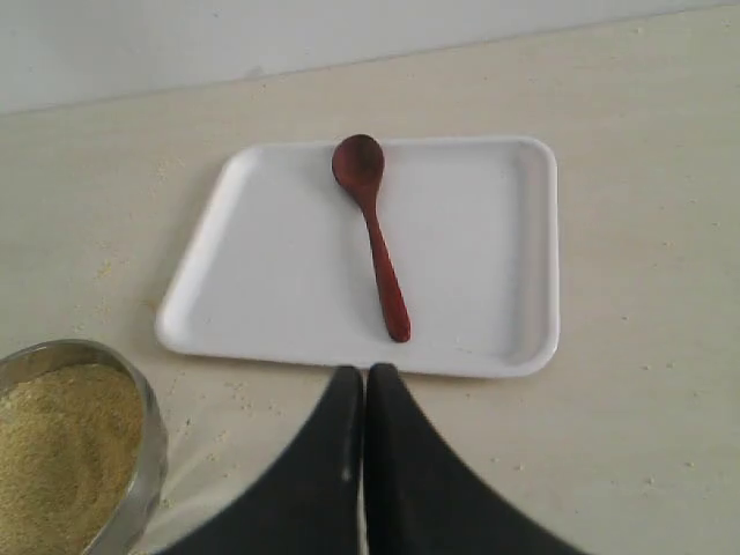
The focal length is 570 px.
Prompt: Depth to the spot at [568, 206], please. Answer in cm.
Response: 39.1

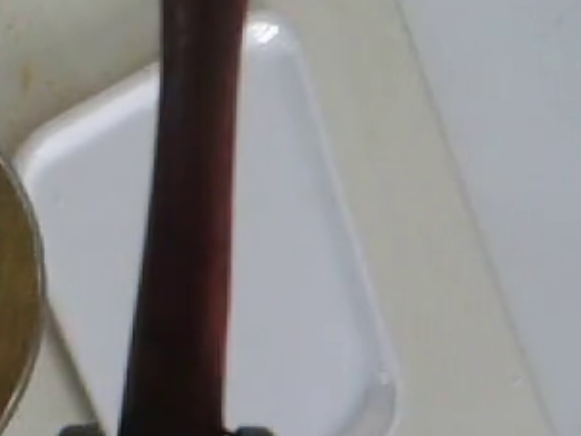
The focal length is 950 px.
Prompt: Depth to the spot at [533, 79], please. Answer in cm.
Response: 56.6

